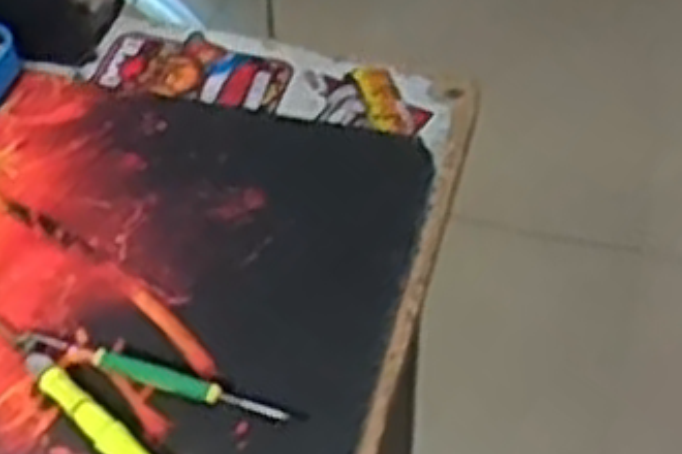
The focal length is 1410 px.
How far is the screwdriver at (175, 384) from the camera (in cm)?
56.7
